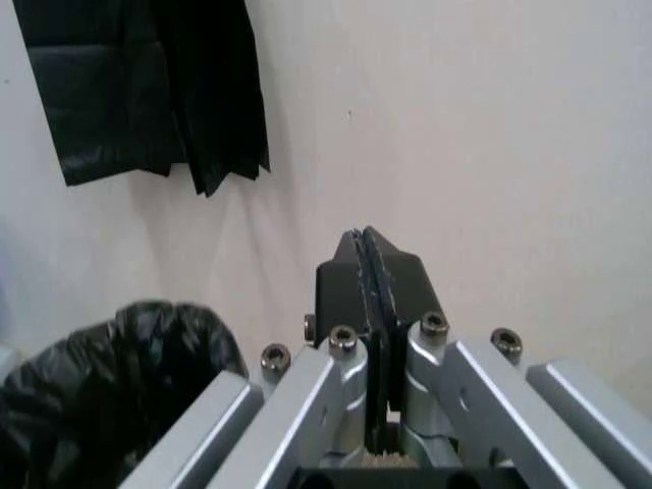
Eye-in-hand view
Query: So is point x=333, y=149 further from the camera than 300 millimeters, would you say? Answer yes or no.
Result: yes
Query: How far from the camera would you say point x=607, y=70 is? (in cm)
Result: Roughly 37.4 centimeters from the viewpoint.
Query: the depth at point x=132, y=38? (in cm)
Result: 39.1 centimeters, roughly.
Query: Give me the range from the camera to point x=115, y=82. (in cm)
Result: It's 39.9 centimeters away.
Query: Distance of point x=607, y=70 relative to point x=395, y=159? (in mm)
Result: 249 millimeters or so.
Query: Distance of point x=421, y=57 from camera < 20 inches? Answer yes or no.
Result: yes
